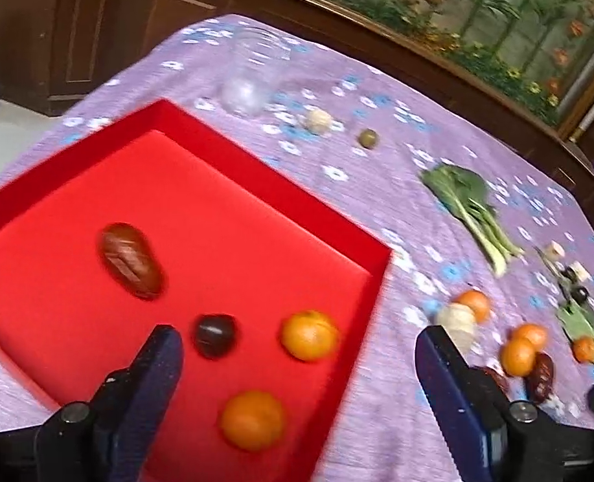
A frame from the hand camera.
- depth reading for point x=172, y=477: 6.6 inches
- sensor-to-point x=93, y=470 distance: 2.5 inches
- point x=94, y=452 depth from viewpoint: 2.7 inches
